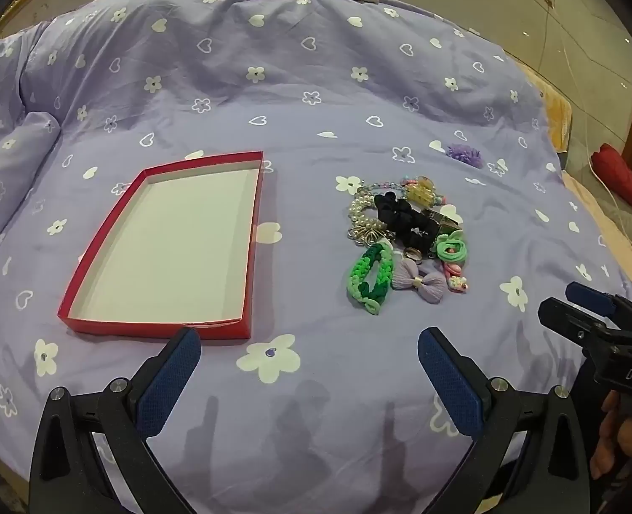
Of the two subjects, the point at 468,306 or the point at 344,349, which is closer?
the point at 344,349

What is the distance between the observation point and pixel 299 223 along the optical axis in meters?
0.29

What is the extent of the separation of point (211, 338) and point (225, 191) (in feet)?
0.73

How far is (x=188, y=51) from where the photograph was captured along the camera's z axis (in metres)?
0.38

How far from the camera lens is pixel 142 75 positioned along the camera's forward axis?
37.8cm

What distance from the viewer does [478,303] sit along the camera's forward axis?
0.683ft

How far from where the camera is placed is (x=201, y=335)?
176 mm

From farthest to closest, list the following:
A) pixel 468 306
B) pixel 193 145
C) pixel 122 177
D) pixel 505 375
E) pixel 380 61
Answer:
pixel 380 61 → pixel 193 145 → pixel 122 177 → pixel 468 306 → pixel 505 375

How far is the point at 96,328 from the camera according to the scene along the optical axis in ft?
0.54

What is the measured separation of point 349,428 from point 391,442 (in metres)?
0.03

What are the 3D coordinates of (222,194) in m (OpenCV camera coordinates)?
(-0.128, -0.086, 0.333)

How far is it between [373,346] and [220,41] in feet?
2.09

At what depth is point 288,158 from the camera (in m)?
0.39

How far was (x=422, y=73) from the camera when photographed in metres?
0.48

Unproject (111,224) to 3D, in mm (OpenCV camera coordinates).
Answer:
(-274, -44, 268)

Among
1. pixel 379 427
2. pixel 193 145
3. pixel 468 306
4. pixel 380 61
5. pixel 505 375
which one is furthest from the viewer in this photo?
pixel 380 61

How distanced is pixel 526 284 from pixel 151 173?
551 mm

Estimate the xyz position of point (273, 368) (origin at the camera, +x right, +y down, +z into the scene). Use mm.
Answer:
(-27, 72, 155)

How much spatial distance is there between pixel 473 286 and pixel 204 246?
0.28m

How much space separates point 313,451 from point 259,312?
0.12m

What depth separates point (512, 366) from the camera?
0.16 metres

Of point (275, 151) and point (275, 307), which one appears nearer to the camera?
point (275, 307)
